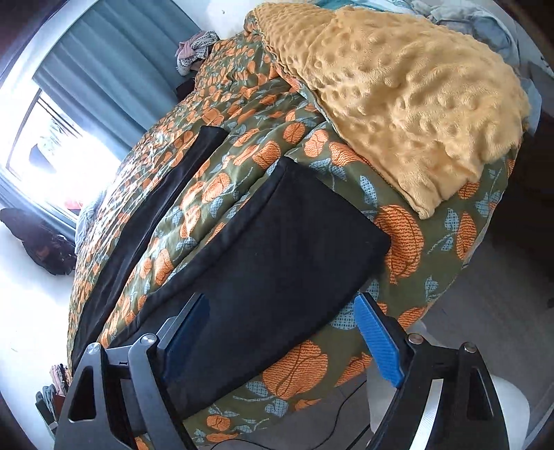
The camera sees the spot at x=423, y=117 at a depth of 0.099 m.
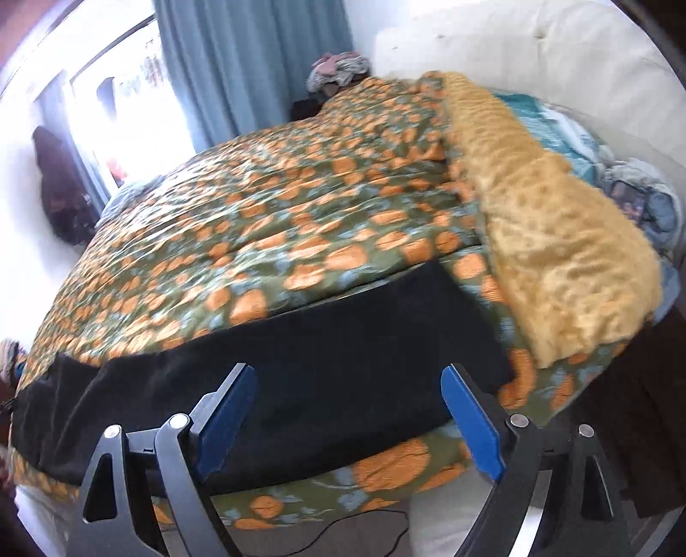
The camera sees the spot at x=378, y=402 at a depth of 0.178 m.
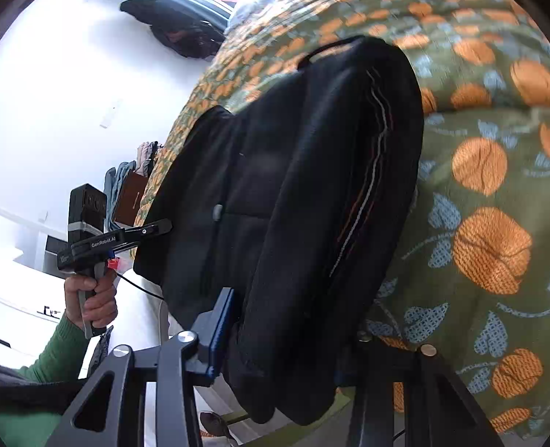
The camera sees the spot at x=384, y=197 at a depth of 0.092 m.
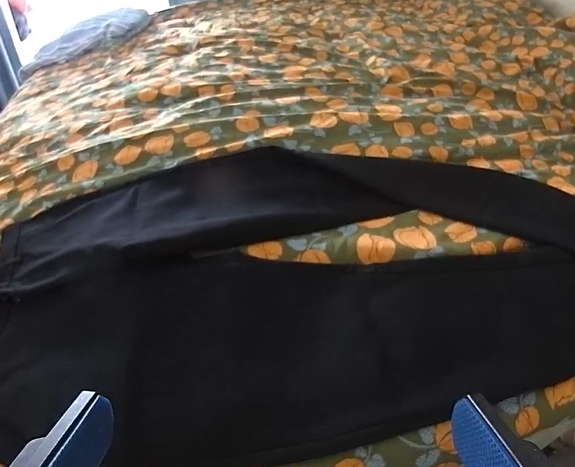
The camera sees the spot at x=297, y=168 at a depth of 0.551 m.
